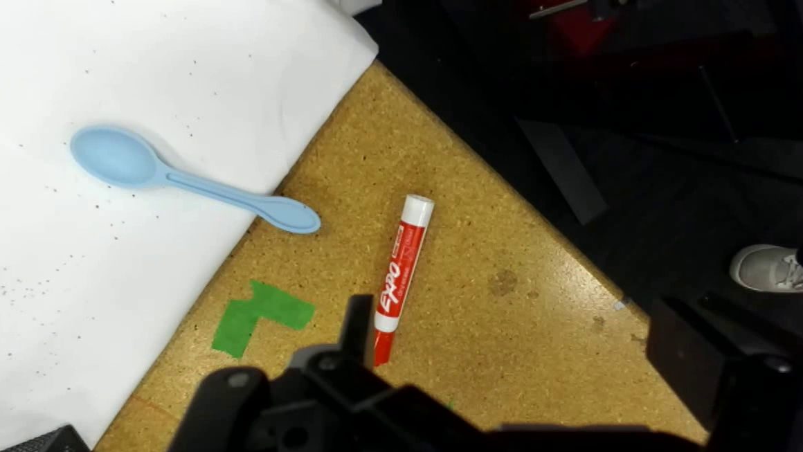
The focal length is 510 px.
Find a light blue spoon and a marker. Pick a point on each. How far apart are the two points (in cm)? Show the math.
Light blue spoon: pixel (119, 156), depth ≈ 29.0 cm
Marker: pixel (401, 267), depth ≈ 31.3 cm
Difference in the image plane ≈ 17.2 cm
Depth difference = 31.3 − 29.0 = 2.3 cm
Straight-line distance = √(difference in the image plane² + depth difference²) = √(17.2² + 2.3²) = 17.4 cm
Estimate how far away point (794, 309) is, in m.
1.213
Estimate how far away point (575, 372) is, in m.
0.373
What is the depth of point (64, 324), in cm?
32.2
